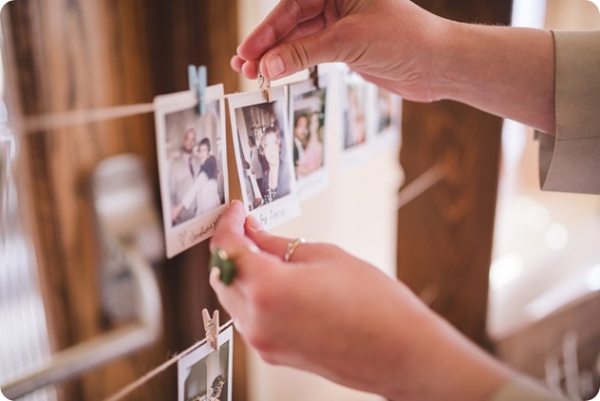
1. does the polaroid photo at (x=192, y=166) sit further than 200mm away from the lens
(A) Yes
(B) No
(A) Yes
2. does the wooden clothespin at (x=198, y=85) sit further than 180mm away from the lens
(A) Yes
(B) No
(A) Yes
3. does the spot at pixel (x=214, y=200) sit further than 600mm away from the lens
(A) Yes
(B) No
(B) No
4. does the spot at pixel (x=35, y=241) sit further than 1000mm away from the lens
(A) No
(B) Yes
(A) No
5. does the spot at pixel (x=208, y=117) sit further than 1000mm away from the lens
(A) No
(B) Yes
(A) No
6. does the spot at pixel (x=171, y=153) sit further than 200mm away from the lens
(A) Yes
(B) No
(A) Yes
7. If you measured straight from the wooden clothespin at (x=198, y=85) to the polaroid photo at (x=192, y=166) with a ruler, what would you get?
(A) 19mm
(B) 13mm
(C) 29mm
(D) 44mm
(D) 44mm
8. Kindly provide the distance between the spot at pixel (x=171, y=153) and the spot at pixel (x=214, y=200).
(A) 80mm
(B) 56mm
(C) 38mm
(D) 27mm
(C) 38mm
